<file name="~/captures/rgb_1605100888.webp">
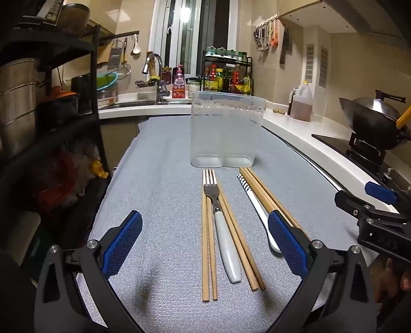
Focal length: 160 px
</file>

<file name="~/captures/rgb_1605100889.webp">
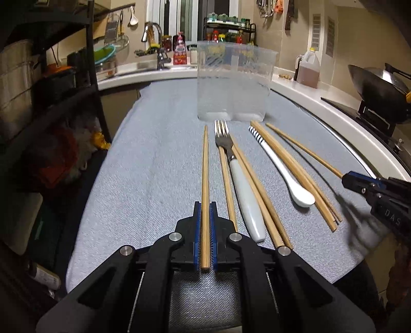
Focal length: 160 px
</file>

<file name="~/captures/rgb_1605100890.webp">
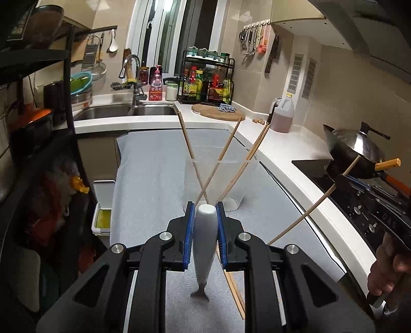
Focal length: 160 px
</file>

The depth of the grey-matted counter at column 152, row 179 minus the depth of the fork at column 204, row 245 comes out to 33 centimetres.
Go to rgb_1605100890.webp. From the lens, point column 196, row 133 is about 73 centimetres away.
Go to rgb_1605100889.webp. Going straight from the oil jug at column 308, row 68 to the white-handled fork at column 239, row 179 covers 88 centimetres.
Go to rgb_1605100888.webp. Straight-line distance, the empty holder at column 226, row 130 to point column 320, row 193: 24 centimetres.
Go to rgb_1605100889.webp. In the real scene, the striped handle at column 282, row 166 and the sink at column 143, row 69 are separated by 123 centimetres, point to point.
